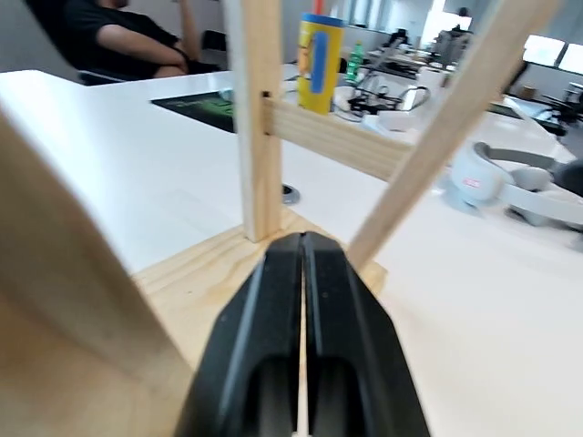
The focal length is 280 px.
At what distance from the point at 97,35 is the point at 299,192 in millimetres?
1228

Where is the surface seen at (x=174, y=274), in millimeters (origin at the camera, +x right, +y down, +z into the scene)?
(-100, 35, 229)

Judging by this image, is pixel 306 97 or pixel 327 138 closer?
pixel 327 138

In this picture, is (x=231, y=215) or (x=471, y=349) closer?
(x=471, y=349)

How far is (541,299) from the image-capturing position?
0.282m

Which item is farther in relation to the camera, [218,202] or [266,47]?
[218,202]

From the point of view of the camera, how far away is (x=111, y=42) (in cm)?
105.8

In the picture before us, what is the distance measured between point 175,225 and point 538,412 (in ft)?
1.113

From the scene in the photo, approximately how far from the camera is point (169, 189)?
34.4 centimetres

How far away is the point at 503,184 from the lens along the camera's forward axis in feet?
1.237

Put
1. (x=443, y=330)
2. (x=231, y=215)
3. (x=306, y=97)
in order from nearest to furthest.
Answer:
(x=443, y=330), (x=231, y=215), (x=306, y=97)

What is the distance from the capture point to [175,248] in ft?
0.856

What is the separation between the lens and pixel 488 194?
1.274 feet

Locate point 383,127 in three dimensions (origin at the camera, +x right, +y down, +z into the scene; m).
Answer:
(0.203, -0.239, 0.636)

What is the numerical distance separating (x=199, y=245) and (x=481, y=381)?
0.254 m

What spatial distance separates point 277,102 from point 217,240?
0.467 feet

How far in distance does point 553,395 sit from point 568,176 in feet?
1.407

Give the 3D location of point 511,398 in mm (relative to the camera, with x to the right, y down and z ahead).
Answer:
(152, 118, 193)

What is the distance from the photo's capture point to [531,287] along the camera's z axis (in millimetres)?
295

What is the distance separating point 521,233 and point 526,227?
0.098ft

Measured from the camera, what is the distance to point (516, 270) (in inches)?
12.42

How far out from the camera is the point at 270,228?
0.274m

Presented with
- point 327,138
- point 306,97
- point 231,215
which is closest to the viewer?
point 327,138
